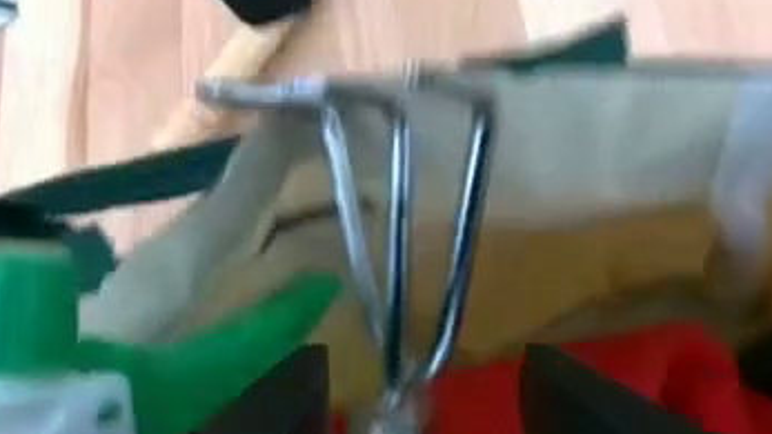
Getting the TCP in line with the green cap at (7, 334) takes 5 centimetres to the left and 1 centimetre up.
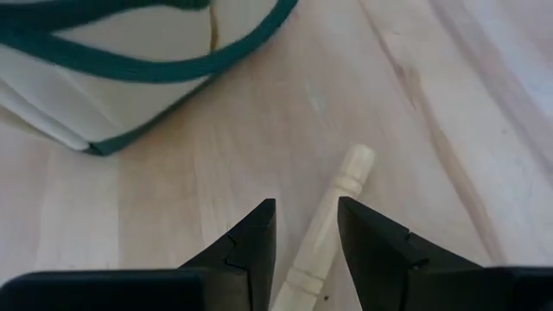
Getting the TCP in line with the wooden handle at (308, 272) takes 0 centimetres to the right and 4 centimetres down.
